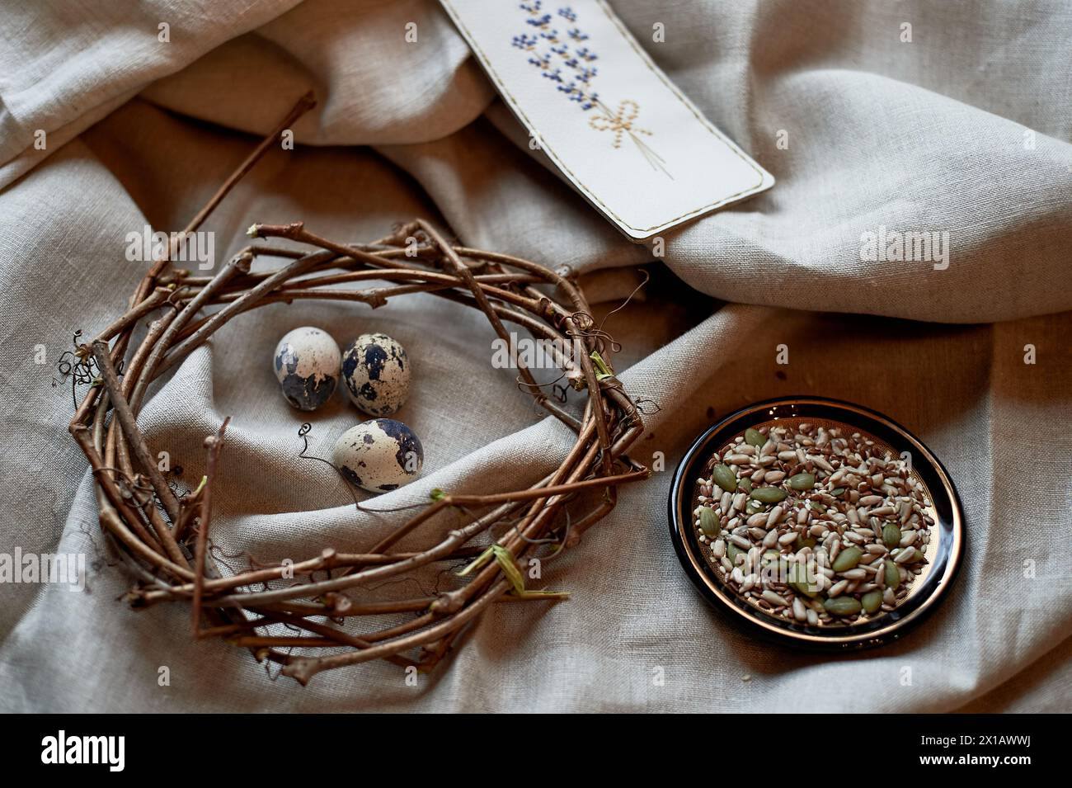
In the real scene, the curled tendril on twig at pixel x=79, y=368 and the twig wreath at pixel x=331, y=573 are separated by 122mm, point to point.
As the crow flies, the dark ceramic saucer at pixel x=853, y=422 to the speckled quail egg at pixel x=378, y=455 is 177mm.
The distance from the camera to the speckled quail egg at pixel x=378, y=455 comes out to 489mm.
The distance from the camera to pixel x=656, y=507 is 513mm.
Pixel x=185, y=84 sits 564mm from the camera.
